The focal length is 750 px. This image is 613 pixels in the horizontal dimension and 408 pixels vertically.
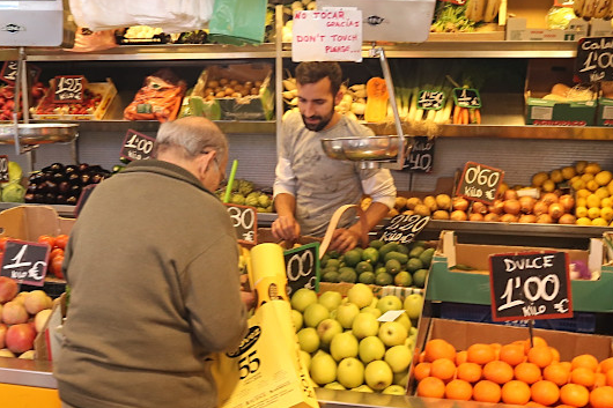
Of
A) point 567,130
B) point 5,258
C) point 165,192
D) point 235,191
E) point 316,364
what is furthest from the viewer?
point 235,191

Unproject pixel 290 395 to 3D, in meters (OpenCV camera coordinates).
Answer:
(-0.05, 0.63, 2.43)

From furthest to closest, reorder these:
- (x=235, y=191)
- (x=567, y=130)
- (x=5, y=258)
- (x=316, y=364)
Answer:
(x=235, y=191), (x=567, y=130), (x=5, y=258), (x=316, y=364)

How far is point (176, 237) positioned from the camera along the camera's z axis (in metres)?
2.24

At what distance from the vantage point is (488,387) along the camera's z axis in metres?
2.56

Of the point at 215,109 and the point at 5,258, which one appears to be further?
the point at 215,109

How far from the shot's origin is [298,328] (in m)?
2.95

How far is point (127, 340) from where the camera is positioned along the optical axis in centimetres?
227

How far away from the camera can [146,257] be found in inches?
88.2

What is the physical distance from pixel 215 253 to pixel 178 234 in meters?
0.12

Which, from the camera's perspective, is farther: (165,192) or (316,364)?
(316,364)

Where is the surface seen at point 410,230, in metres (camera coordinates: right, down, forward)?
(0.62, 0.17, 4.45)

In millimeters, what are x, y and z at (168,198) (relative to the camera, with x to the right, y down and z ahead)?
(-412, -12, 2289)

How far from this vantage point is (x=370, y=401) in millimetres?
2551

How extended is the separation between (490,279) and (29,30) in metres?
2.25

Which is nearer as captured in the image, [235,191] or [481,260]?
[481,260]

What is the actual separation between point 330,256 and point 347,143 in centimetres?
73

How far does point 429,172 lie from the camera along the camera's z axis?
5711 mm

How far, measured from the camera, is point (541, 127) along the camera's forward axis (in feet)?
16.5

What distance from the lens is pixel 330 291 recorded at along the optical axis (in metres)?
3.15

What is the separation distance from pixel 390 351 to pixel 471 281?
0.62m

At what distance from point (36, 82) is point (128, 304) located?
466 cm

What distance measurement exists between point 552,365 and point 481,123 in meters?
2.94
